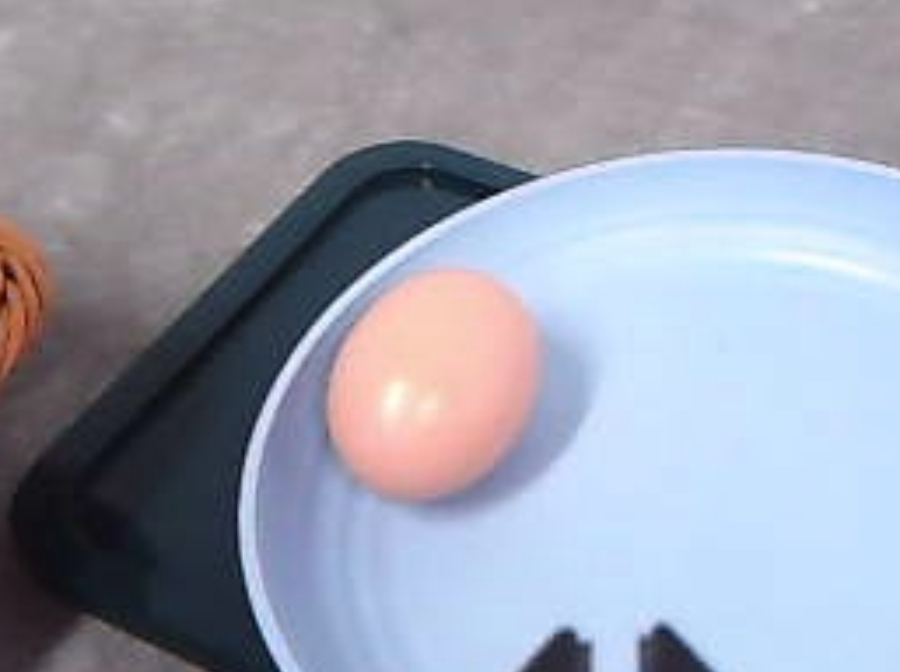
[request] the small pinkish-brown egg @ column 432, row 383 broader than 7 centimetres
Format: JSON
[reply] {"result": false}
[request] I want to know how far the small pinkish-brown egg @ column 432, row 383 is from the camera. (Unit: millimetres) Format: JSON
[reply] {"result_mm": 331}
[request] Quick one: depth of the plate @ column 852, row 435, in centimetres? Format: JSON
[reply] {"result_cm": 35.8}
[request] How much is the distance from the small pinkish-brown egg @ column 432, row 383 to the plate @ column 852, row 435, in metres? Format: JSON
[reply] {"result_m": 0.097}
